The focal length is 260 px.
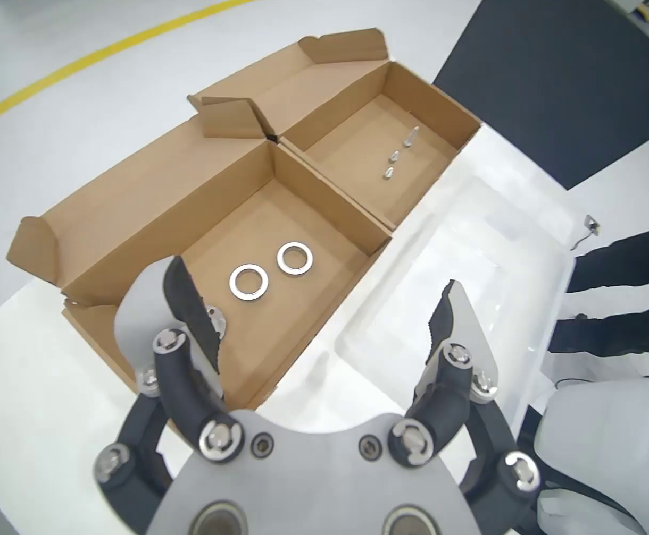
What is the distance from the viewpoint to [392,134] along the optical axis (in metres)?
0.497

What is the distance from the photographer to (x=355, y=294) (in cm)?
37.1

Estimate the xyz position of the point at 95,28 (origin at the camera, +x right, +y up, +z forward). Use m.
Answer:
(-1.400, 1.472, 1.335)

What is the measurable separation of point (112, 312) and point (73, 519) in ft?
0.736

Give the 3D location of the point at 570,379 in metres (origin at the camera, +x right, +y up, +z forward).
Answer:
(1.260, -0.571, 1.241)

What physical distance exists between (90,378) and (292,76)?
2.190 ft

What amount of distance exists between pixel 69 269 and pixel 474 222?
569 millimetres

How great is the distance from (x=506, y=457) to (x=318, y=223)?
35.6cm

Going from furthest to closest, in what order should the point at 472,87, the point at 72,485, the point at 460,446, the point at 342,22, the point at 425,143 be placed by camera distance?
the point at 342,22, the point at 472,87, the point at 425,143, the point at 460,446, the point at 72,485

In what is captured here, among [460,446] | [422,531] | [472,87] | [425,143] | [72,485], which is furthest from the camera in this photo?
[472,87]

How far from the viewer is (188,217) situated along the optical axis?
32.0 centimetres

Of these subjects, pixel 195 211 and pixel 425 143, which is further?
pixel 425 143

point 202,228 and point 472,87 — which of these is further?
point 472,87

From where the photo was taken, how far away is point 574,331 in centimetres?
108.4

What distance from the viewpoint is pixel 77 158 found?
1.075 m

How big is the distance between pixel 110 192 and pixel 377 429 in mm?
540

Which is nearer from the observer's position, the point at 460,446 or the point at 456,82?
the point at 460,446

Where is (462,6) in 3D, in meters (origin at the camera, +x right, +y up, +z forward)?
(1.456, 2.763, 2.498)

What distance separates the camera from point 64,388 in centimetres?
26.6

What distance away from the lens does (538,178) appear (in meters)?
0.552

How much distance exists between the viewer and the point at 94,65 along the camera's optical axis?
124.8cm

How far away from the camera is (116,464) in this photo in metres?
0.065

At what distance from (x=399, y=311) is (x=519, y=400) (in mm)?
194
